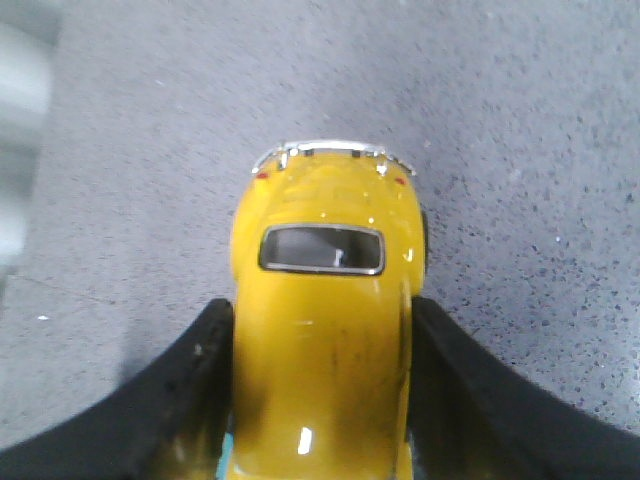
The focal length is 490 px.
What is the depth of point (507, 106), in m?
0.264
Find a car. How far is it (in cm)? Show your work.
Pixel: (327, 237)
Endpoints: (235, 308), (410, 312)
Apparent size = √((410 - 235)² + (312 - 308)²) = 175 px
True size ≈ 3.6 cm
Depth = focal length × true size / apparent size = 490 × 3.6 / 175 = 10.1 cm
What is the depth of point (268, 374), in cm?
9.1
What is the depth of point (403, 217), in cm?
11.0
